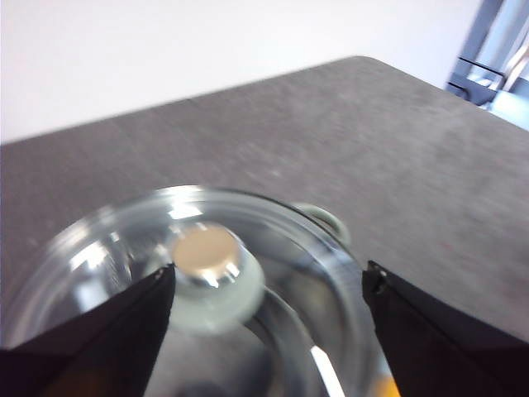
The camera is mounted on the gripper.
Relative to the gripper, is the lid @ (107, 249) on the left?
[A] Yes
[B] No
A
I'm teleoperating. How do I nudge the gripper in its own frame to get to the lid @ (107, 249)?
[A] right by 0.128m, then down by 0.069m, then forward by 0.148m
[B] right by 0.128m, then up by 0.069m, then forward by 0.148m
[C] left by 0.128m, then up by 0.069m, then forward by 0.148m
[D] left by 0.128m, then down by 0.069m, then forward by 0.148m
D
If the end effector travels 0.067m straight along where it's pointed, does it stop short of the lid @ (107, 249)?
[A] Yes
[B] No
A
